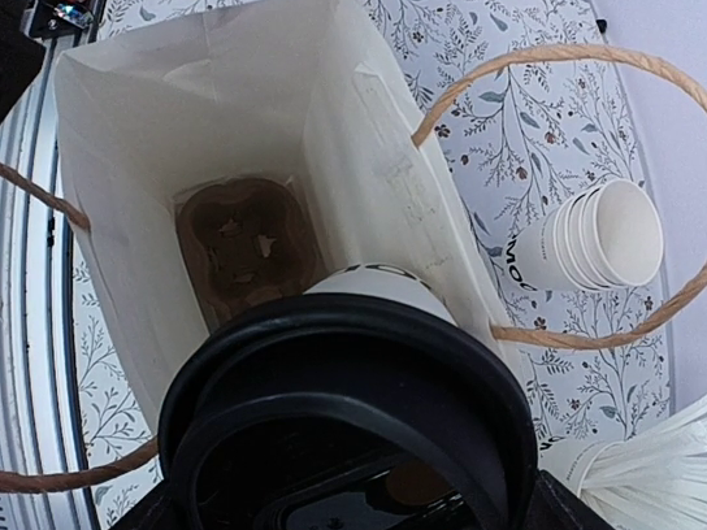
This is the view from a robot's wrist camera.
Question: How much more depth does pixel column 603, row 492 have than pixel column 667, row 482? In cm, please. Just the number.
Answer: 4.7

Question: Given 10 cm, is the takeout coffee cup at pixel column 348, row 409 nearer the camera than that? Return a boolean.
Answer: true

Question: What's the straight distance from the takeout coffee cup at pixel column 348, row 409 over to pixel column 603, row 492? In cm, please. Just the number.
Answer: 40.4

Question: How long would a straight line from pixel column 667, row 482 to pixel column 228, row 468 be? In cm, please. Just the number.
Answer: 39.4

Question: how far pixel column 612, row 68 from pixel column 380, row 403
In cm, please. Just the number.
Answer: 70.5

